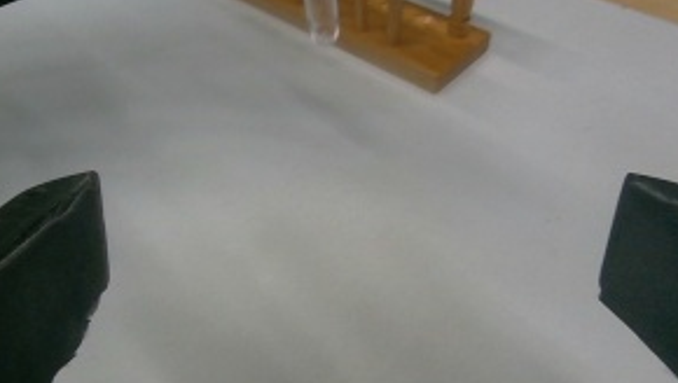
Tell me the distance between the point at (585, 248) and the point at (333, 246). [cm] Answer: around 12.5cm
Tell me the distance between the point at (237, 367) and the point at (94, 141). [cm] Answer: around 18.3cm
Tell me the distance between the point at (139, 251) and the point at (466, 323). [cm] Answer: around 16.7cm
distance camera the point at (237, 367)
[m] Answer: around 0.223m
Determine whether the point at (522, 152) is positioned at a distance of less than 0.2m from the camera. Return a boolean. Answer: false
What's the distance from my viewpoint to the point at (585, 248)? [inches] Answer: around 10.4in
